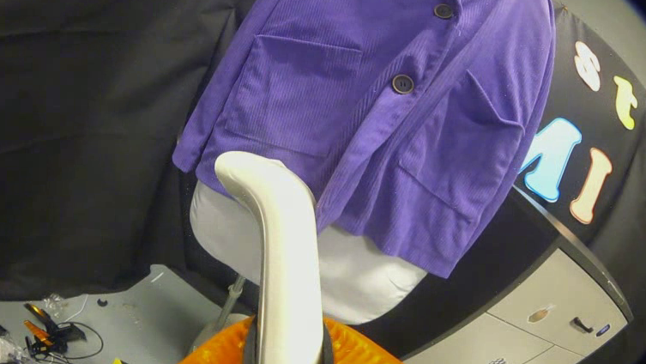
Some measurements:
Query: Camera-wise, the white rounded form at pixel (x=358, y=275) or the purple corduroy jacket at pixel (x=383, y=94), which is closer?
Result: The purple corduroy jacket
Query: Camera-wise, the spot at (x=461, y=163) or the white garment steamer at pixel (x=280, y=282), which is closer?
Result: The white garment steamer at pixel (x=280, y=282)
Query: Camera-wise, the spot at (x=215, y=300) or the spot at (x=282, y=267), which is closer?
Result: The spot at (x=282, y=267)
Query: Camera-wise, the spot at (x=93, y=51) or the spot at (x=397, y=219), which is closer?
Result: The spot at (x=397, y=219)
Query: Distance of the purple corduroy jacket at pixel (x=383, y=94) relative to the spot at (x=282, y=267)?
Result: 21 cm
